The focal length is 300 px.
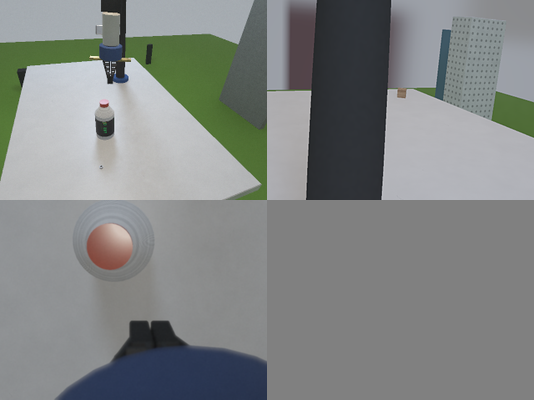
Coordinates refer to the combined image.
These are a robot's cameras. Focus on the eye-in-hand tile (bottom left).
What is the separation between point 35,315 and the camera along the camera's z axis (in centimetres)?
35.5

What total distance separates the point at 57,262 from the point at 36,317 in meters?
0.072

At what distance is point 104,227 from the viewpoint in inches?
7.67

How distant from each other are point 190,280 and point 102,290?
9.9cm

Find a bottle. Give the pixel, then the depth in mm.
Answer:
[113, 240], 197 mm

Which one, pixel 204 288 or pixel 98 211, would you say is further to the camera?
pixel 204 288

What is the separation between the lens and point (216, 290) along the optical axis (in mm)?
347

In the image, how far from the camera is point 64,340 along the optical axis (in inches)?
14.33

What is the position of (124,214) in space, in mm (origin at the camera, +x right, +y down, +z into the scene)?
(-6, -62, 220)

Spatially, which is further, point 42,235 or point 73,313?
point 73,313

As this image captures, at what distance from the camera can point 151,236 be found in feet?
0.766

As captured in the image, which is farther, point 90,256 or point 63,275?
point 63,275

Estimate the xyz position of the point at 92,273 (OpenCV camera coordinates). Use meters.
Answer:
(-0.033, -0.021, 0.242)

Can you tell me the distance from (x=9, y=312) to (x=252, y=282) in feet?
0.924

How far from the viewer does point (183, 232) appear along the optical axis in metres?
0.330

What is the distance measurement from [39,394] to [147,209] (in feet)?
0.855

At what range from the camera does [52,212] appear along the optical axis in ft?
1.064

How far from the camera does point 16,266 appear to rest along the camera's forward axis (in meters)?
0.340
